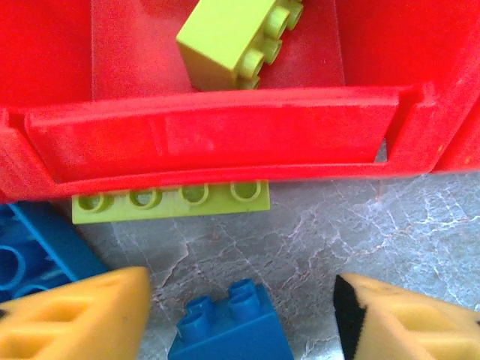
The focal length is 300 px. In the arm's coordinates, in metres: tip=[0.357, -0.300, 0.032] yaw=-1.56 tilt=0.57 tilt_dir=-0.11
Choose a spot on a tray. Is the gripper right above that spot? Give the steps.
Tray: pixel (210, 138)
Spot straight below the gripper: (240, 289)
Offset right in the picture ≈ -0.009 m
Offset up in the picture ≈ 0.041 m
Picture right, in the arm's axes = (cos(yaw), sin(yaw)) = (cos(-1.56), sin(-1.56)) = (0.011, -1.000)
Picture up, in the arm's axes = (-sin(yaw), cos(yaw)) = (1.000, 0.011)
Move = offset right × picture right + offset up × picture up = -0.009 × (0.011, -1.000) + 0.041 × (1.000, 0.011) = (0.041, 0.009) m
Goal = tip + move = (0.357, -0.300) + (0.041, 0.009) = (0.398, -0.291) m
Length of the move = √(0.041² + 0.009²) = 0.042 m
Lined up (within 0.02 m)? 0.042 ≥ 0.02, so no
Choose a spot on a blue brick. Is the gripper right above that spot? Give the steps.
Blue brick: pixel (225, 334)
Spot straight below the gripper: (240, 289)
Offset right in the picture ≈ -0.005 m
Offset up in the picture ≈ -0.007 m
Picture right, in the arm's axes = (cos(yaw), sin(yaw)) = (cos(-1.56), sin(-1.56)) = (0.011, -1.000)
Picture up, in the arm's axes = (-sin(yaw), cos(yaw)) = (1.000, 0.011)
Move = offset right × picture right + offset up × picture up = -0.005 × (0.011, -1.000) + (-0.007) × (1.000, 0.011) = (-0.007, 0.005) m
Goal = tip + move = (0.357, -0.300) + (-0.007, 0.005) = (0.350, -0.295) m
Length of the move = √((-0.007)² + 0.005²) = 0.009 m
Lined up (within 0.02 m)? 0.009 < 0.02, so yes
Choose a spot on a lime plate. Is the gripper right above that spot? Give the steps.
Lime plate: pixel (171, 201)
Spot straight below the gripper: (240, 289)
Offset right in the picture ≈ -0.022 m
Offset up in the picture ≈ 0.028 m
Picture right, in the arm's axes = (cos(yaw), sin(yaw)) = (cos(-1.56), sin(-1.56)) = (0.011, -1.000)
Picture up, in the arm's axes = (-sin(yaw), cos(yaw)) = (1.000, 0.011)
Move = offset right × picture right + offset up × picture up = -0.022 × (0.011, -1.000) + 0.028 × (1.000, 0.011) = (0.028, 0.022) m
Goal = tip + move = (0.357, -0.300) + (0.028, 0.022) = (0.385, -0.278) m
Length of the move = √(0.028² + 0.022²) = 0.036 m
Lined up (within 0.02 m)? 0.036 ≥ 0.02, so no
